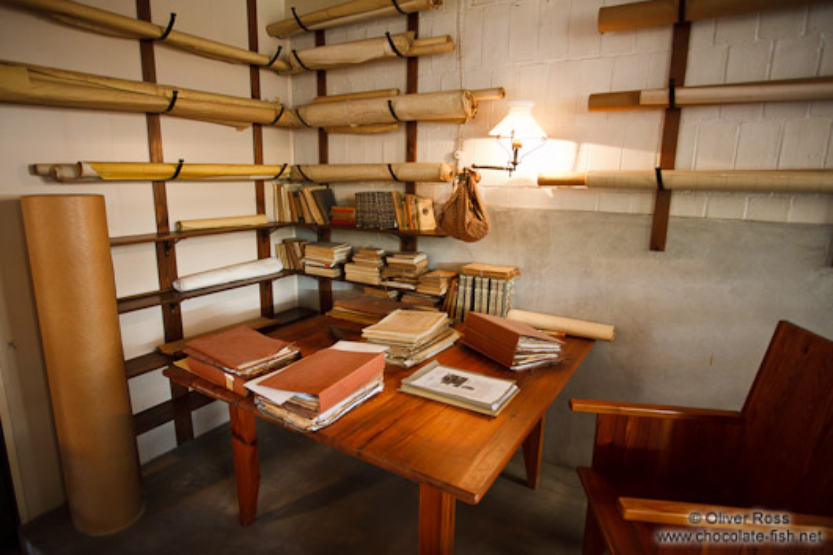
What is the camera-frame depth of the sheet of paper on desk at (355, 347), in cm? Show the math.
Opposite edges: (333, 344), (388, 349)
Physical span parallel to the image plane ~ 25.0 cm
Apparent span = sqrt((388 - 333)**2 + (349 - 344)**2) = 55 px
Focal length ~ 460 px
Distance = focal length * physical span / apparent span = 460 * 25.0 / 55 = 209.1 cm
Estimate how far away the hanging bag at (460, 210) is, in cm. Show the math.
Opposite edges: (466, 168), (466, 242)
Physical span parallel to the image plane ~ 39.3 cm
Apparent span = 242 - 168 = 74 px
Distance = focal length * physical span / apparent span = 460 * 39.3 / 74 = 244.3 cm
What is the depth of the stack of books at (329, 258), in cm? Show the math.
Opposite edges: (301, 259), (348, 259)
Physical span parallel to the image plane ~ 32.7 cm
Apparent span = 348 - 301 = 47 px
Distance = focal length * physical span / apparent span = 460 * 32.7 / 47 = 320.0 cm
